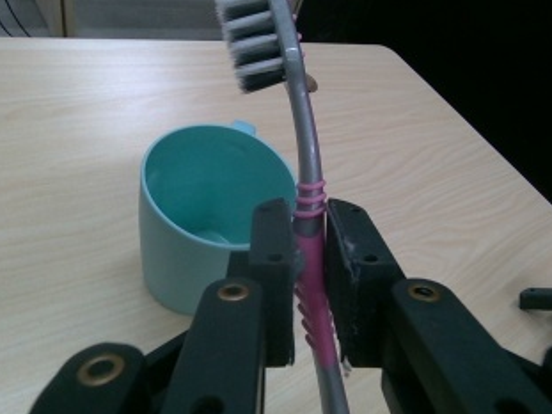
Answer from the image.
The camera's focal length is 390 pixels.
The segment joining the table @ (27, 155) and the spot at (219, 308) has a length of 29cm.
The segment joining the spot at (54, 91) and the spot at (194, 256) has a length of 25cm.
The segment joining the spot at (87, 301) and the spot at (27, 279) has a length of 4cm.
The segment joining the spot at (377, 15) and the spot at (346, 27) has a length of 13cm.
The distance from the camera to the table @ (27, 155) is 29cm.
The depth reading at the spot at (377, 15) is 138cm.
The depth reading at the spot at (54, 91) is 34cm.
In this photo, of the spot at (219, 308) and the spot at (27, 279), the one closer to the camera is the spot at (219, 308).
